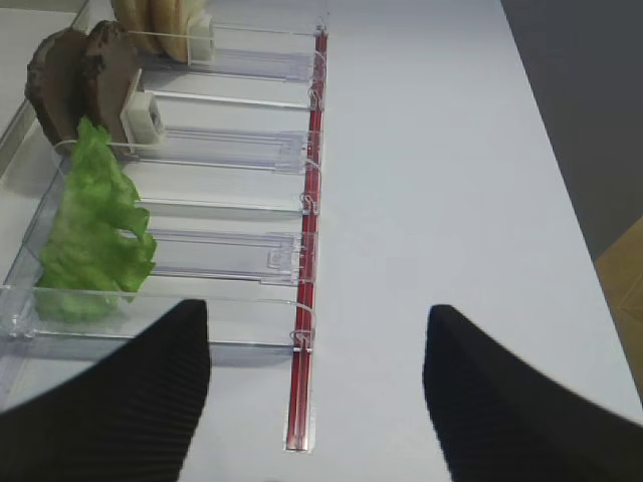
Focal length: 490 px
(1) Current distance from fingertips to the lettuce, in millimetres? Just the number.
Solution: 195
